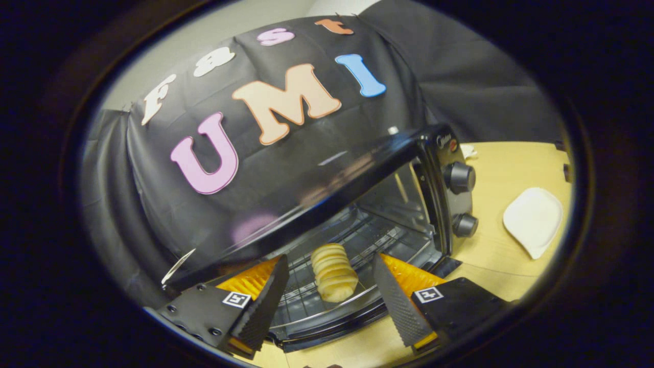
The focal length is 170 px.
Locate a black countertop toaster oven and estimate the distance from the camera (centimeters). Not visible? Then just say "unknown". x=434, y=179, 13.0 centimeters
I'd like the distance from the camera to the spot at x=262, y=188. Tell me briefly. About 58.1 centimeters.
